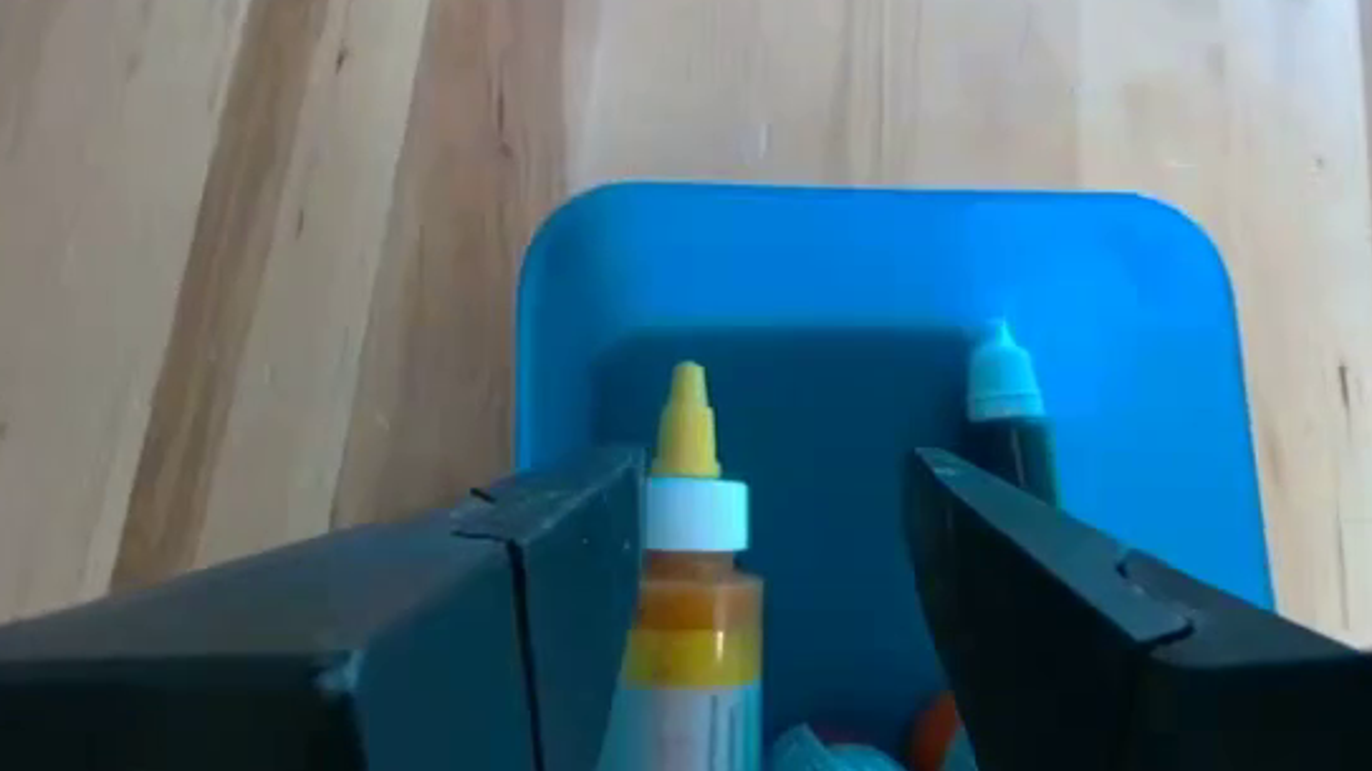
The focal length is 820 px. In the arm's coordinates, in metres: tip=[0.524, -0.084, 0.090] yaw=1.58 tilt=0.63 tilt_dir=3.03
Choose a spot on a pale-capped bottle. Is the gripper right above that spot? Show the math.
Pale-capped bottle: pixel (1004, 382)
Going straight down, the gripper lands at: (738, 499)
Offset right in the image ≈ 0.065 m
Offset up in the image ≈ 0.028 m
Image right, in the arm's axes = (cos(yaw), sin(yaw)) = (cos(1.58), sin(1.58)) = (-0.009, 1.000)
Image up, in the arm's axes = (-sin(yaw), cos(yaw)) = (-1.000, -0.009)
Move = offset right × image right + offset up × image up = 0.065 × (-0.009, 1.000) + 0.028 × (-1.000, -0.009) = (-0.029, 0.065) m
Goal = tip + move = (0.524, -0.084) + (-0.029, 0.065) = (0.495, -0.019) m
Distance to move = √((-0.029)² + 0.065²) = 0.071 m
Lined up (within 0.02 m)? 0.071 ≥ 0.02, so no
